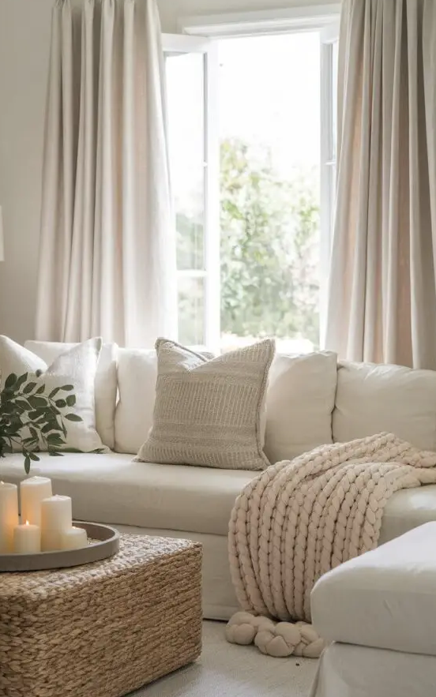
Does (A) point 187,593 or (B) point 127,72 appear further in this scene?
(B) point 127,72

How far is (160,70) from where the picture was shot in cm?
463

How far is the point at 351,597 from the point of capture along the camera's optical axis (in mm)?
2250

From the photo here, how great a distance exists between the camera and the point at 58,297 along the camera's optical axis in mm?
4861

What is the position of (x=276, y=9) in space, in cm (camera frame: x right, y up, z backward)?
(26, 147, -455)

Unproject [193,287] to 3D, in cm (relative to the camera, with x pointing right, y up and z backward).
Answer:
(-11, 28, -485)

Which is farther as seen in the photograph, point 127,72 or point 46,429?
point 127,72

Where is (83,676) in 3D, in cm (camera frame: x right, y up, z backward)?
(-32, -77, -244)

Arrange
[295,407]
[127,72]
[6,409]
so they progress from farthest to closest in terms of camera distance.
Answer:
[127,72] → [295,407] → [6,409]

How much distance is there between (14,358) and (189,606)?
1.73m

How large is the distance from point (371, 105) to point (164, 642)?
7.84 ft

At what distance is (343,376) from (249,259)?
3623 millimetres

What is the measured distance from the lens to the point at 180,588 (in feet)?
9.19

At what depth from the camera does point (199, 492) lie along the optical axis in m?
3.42

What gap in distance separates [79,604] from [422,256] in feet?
7.47

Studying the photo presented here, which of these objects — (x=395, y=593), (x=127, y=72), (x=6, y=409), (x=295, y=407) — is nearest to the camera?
(x=395, y=593)

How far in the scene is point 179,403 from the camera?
3.82m

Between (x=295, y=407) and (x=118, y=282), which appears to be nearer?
(x=295, y=407)

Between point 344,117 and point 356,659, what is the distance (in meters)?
2.57

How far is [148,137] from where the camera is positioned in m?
4.64

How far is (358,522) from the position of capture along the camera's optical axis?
3.05 metres

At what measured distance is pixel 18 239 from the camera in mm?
5076

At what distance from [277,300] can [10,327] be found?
2804 mm
